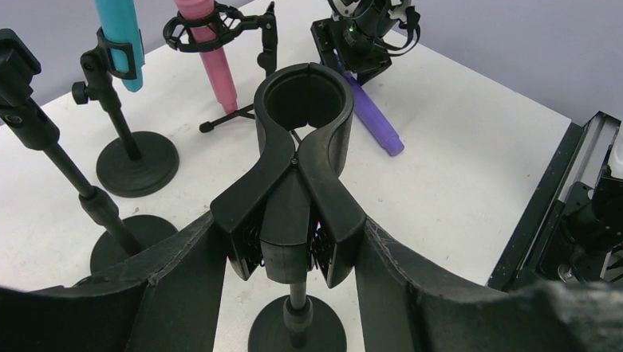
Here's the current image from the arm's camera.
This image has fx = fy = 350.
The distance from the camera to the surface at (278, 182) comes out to 5 inches.
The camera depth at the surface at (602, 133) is 25 inches.
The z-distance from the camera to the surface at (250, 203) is 5 inches.
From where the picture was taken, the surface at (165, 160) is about 20 inches away.
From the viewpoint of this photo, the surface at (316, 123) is 7 inches away.
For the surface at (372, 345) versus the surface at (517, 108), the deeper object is the surface at (517, 108).
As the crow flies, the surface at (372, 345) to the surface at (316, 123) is 4 inches.
